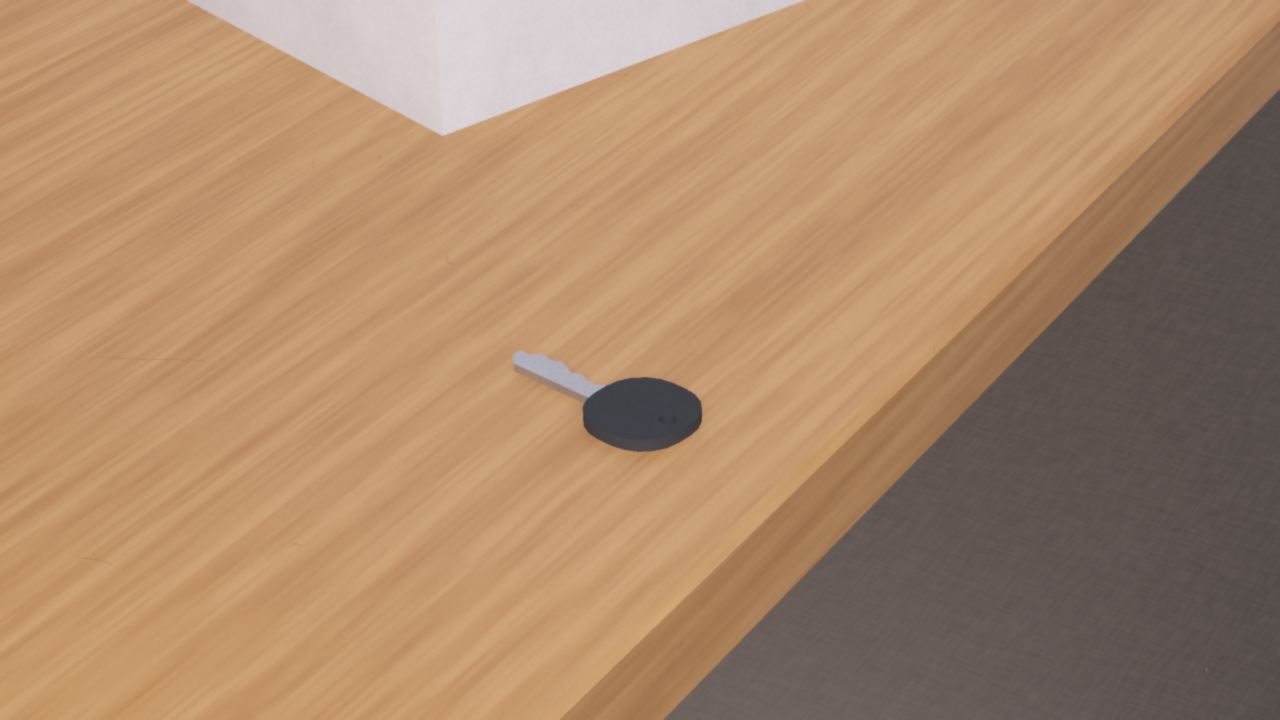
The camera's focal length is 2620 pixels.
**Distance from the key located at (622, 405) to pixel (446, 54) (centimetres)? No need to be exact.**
16 cm

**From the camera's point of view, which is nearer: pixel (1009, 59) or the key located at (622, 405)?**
the key located at (622, 405)

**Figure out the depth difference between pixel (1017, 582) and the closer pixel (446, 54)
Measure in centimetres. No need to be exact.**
104 cm

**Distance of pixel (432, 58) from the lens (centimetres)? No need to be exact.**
73 cm

